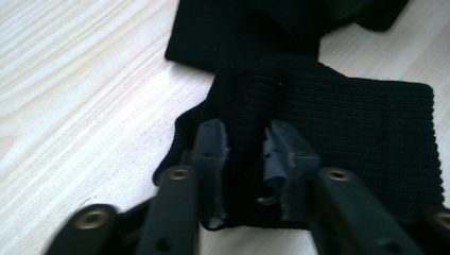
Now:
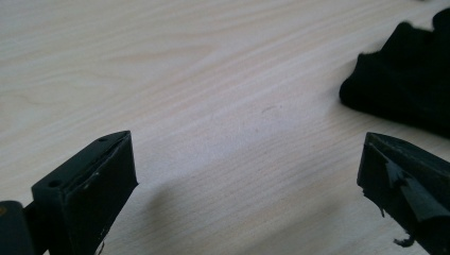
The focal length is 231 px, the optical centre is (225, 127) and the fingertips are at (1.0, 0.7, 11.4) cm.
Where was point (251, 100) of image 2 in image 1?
[62, 198]
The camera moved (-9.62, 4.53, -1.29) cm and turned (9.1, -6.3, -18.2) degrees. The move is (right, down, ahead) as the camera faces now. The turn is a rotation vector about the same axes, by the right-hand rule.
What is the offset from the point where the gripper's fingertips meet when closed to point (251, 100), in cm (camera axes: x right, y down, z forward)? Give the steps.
Same point in image 1: (62, 198)
Lens distortion: small
Corrected for the turn = (62, 198) rotated by (-9.1, 6.3, 18.2) degrees = (72, 182)
Shift in x = 72 - 251 = -179 px
Pixels from centre = 72 - 225 = -153 px
Depth = (focal length * move right - pixels from centre * move ahead) / shift = (231 * (-9.62) - (-153) * (-1.29)) / (-179) = (-2222.22 - 197.37) / (-179) = -2419.59 / (-179) = 13.5 cm
Right of the camera = (x - centre x) * depth / focal length = (251 - 225) * 13.5 / 231 = 1.5 cm
Down from the camera = (y - centre y) * depth / focal length = (100 - 127) * 13.5 / 231 = -1.6 cm
Offset = (right, down, depth) - fingertips = (1.5, -1.6, 13.5) - (1.0, 0.7, 11.4) = (0.5, -2.3, 2.1) cm
Between the fingers? no
